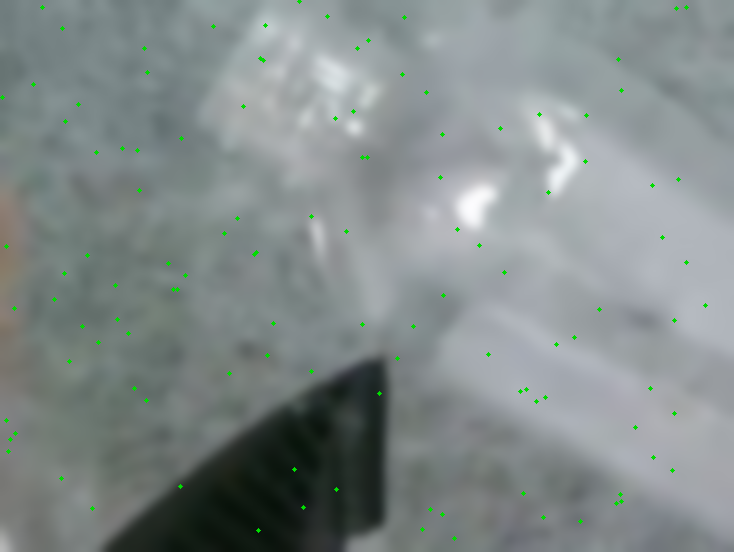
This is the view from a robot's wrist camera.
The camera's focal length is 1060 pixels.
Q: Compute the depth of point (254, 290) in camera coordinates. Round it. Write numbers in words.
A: Sixteen centimetres
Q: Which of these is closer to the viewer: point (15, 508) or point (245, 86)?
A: Point (245, 86)
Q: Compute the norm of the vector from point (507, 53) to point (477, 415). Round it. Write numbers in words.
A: Six centimetres
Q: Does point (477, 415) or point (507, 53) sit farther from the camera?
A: Point (477, 415)
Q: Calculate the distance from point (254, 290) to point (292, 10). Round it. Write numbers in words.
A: Four centimetres
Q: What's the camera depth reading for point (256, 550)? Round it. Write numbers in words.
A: Ten centimetres
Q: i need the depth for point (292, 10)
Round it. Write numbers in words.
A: Fourteen centimetres
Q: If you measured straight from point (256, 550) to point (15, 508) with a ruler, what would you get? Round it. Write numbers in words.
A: Nine centimetres
